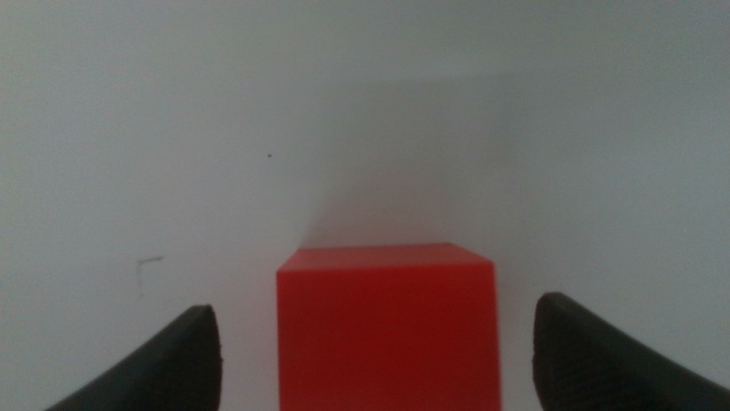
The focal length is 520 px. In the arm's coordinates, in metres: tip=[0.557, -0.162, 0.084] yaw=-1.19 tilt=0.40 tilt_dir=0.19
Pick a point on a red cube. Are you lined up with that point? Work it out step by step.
Red cube: at (388, 325)
Going straight down, the gripper lands at: (371, 315)
Error right in the image ≈ 0.005 m
Error up in the image ≈ -0.003 m
Image right, in the arm's axes = (cos(yaw), sin(yaw)) = (cos(-1.19), sin(-1.19)) = (0.372, -0.928)
Image up, in the arm's axes = (-sin(yaw), cos(yaw)) = (0.928, 0.372)
Move = error right × image right + error up × image up = 0.005 × (0.372, -0.928) + (-0.003) × (0.928, 0.372) = (-0.001, -0.006) m
New position = tip + move = (0.557, -0.162) + (-0.001, -0.006) = (0.556, -0.168) m
Length of the move = √((-0.001)² + (-0.006)²) = 0.006 m
Lined up (within 0.02 m)? 0.006 < 0.02, so yes
